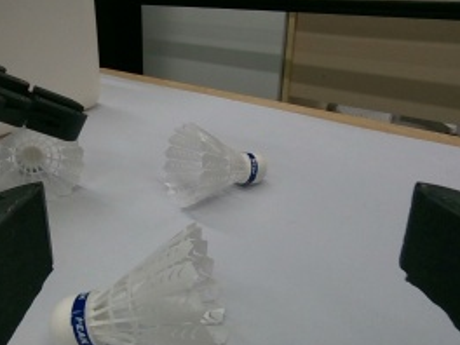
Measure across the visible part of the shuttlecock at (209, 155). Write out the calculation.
Physical size ~ 4.8 cm
Endpoints: (201, 130), (221, 191)
Size in the image = sqrt((221 - 201)**2 + (191 - 130)**2) = 64 px
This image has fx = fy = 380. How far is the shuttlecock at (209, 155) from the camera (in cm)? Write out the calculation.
Depth = focal length * physical size / size in the image = 380 * 4.8 / 64 = 28.5 cm
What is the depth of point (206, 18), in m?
1.611
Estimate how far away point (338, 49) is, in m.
1.381
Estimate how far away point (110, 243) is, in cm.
24.8
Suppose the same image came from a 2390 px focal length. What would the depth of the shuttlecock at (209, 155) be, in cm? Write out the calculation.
Depth = focal length * physical size / size in the image = 2390 * 4.8 / 64 = 179.2 cm
